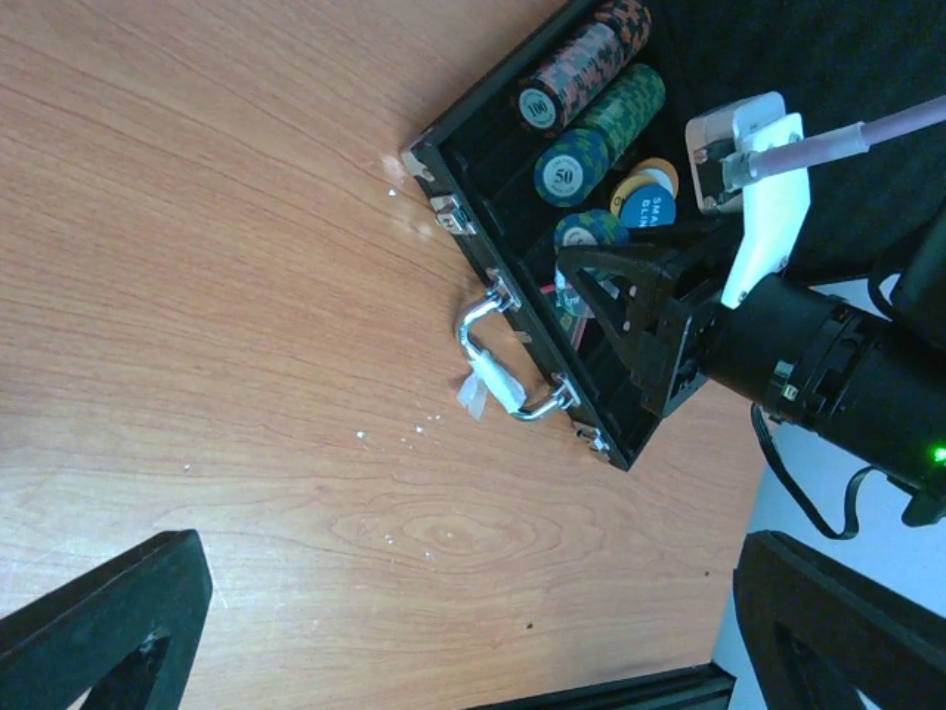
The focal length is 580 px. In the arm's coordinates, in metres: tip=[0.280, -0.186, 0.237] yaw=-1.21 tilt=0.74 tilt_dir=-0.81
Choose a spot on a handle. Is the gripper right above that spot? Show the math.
Handle: pixel (500, 299)
Going straight down, the gripper lands at: (159, 369)
Offset right in the image ≈ 0.186 m
Offset up in the image ≈ 0.025 m
Image right, in the arm's axes = (cos(yaw), sin(yaw)) = (cos(-1.21), sin(-1.21)) = (0.353, -0.936)
Image up, in the arm's axes = (-sin(yaw), cos(yaw)) = (0.936, 0.353)
Move = offset right × image right + offset up × image up = 0.186 × (0.353, -0.936) + 0.025 × (0.936, 0.353) = (0.089, -0.165) m
Target = tip + move = (0.280, -0.186) + (0.089, -0.165) = (0.369, -0.351) m
Length of the move = √(0.089² + (-0.165)²) = 0.187 m
Lined up (within 0.02 m)? 0.187 ≥ 0.02, so no
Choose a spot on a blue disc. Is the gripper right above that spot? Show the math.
Blue disc: pixel (648, 206)
Going straight down, the gripper lands at: (159, 369)
Offset right in the image ≈ 0.330 m
Offset up in the image ≈ 0.088 m
Image right, in the arm's axes = (cos(yaw), sin(yaw)) = (cos(-1.21), sin(-1.21)) = (0.353, -0.936)
Image up, in the arm's axes = (-sin(yaw), cos(yaw)) = (0.936, 0.353)
Move = offset right × image right + offset up × image up = 0.330 × (0.353, -0.936) + 0.088 × (0.936, 0.353) = (0.199, -0.278) m
Target = tip + move = (0.280, -0.186) + (0.199, -0.278) = (0.479, -0.464) m
Length of the move = √(0.199² + (-0.278)²) = 0.342 m
Lined up (within 0.02 m)? 0.342 ≥ 0.02, so no
